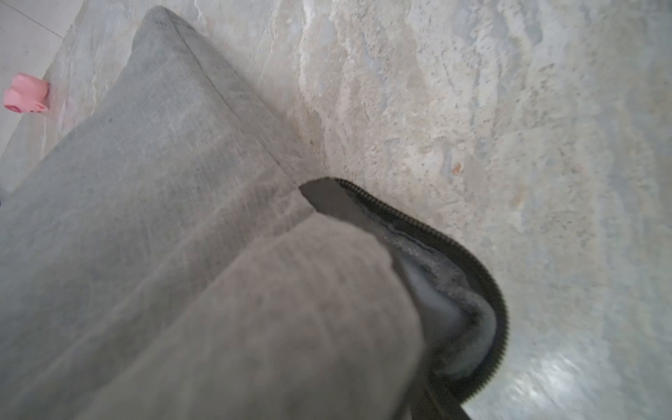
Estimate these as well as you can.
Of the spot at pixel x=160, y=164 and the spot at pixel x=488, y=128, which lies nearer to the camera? the spot at pixel x=488, y=128
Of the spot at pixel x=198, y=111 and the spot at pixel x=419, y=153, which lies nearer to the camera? the spot at pixel x=419, y=153
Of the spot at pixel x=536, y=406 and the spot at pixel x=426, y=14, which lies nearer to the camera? the spot at pixel x=536, y=406
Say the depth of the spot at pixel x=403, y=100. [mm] 135 mm
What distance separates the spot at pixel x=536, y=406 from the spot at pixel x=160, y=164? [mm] 228 mm
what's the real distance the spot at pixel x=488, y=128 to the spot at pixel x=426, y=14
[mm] 73 mm
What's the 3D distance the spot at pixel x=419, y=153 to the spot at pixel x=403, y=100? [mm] 31 mm
